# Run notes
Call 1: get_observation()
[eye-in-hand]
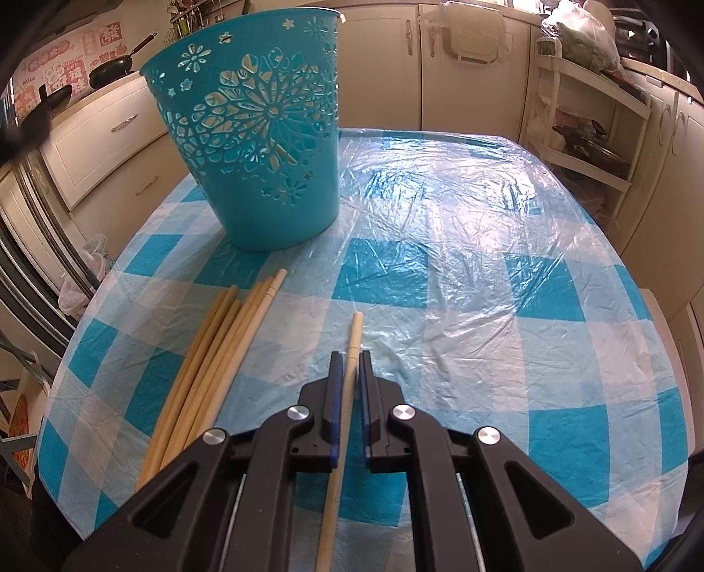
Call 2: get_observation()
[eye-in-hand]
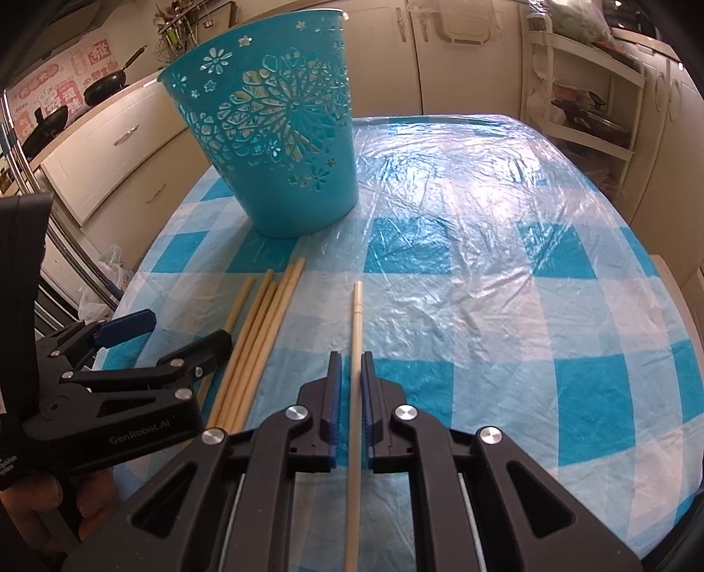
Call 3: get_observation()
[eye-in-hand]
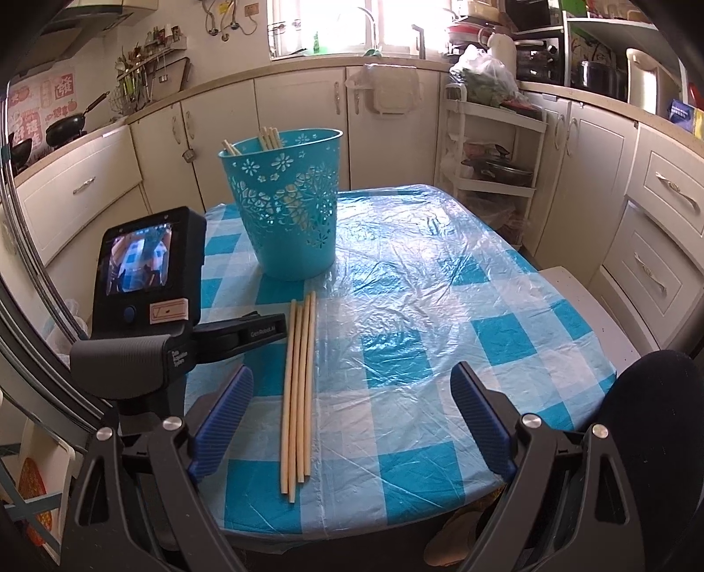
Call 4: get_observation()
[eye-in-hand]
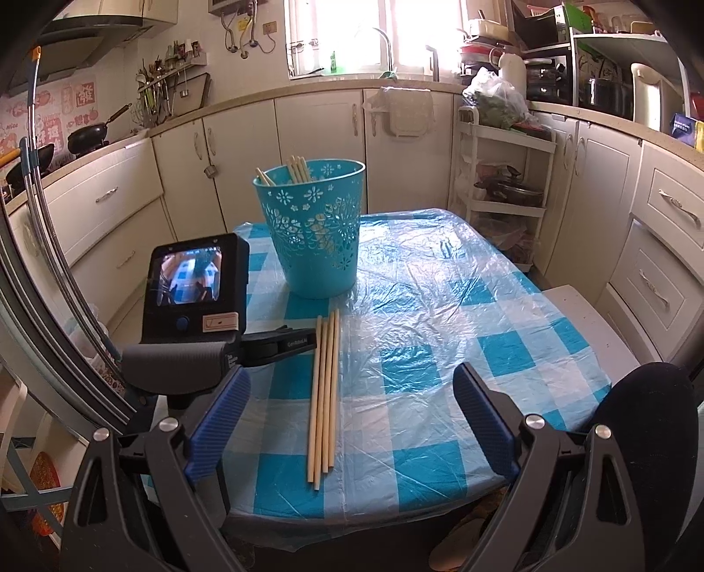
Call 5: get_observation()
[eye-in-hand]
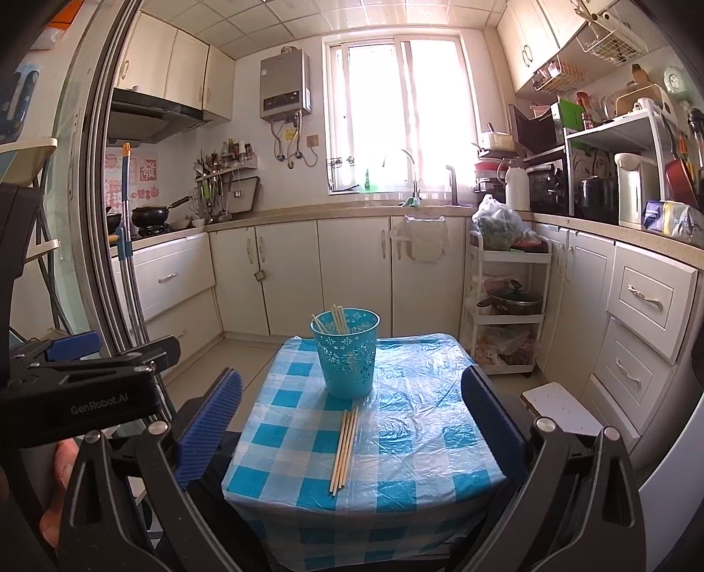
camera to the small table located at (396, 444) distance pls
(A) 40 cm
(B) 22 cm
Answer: A
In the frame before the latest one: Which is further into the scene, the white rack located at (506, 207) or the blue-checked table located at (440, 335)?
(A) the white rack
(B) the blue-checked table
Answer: A
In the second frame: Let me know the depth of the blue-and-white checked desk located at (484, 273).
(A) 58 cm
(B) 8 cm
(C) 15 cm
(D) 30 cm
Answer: C
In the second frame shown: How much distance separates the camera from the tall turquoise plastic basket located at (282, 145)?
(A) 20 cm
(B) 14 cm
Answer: B
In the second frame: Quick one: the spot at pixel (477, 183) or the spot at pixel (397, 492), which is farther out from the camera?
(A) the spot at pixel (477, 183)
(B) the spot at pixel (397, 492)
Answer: A
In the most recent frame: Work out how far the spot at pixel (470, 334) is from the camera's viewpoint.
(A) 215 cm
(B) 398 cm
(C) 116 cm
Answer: C
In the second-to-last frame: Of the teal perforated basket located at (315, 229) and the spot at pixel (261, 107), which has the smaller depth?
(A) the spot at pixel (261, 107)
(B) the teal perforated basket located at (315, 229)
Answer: B
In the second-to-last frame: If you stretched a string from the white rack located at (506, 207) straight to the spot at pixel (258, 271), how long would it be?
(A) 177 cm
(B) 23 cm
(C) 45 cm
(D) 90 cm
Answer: D
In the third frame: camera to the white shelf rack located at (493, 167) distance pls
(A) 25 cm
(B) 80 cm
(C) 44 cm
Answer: B
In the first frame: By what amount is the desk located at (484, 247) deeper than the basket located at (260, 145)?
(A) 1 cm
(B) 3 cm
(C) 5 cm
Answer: C
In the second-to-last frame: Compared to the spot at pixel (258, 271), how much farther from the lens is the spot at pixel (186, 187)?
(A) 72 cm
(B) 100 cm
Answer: A
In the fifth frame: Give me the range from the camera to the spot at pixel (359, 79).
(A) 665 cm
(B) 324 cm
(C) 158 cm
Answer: C
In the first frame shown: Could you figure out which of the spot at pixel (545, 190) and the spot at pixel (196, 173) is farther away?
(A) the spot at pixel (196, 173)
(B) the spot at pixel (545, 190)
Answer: B
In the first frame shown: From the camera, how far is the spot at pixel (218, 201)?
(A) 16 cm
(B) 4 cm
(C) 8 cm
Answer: A
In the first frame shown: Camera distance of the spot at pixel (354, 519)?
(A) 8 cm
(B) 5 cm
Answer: A
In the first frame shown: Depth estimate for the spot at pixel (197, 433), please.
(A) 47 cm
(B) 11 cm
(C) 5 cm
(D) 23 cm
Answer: B
